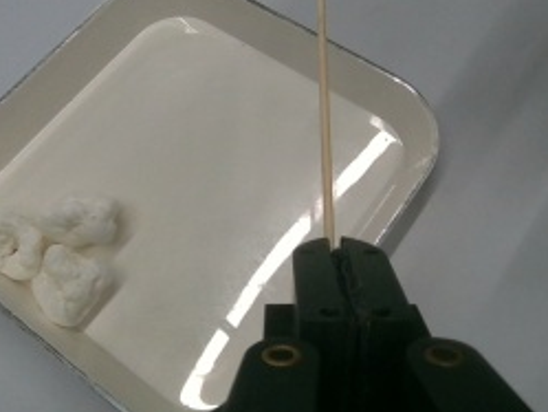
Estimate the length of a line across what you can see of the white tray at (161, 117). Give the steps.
Actual span ≈ 15.0 cm
Edge pixels: (36, 334), (296, 26)
Span in the image = √((296 − 36)² + (334 − 26)²) = 403 px
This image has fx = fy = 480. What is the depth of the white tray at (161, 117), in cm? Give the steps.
Depth = focal length × actual span ÷ span in the image = 480 × 15.0 ÷ 403 = 17.9 cm
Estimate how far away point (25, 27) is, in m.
0.219
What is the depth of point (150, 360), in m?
0.165
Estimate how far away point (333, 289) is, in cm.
8.9
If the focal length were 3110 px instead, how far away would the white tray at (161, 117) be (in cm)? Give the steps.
Depth = focal length × actual span ÷ span in the image = 3110 × 15.0 ÷ 403 = 115.8 cm
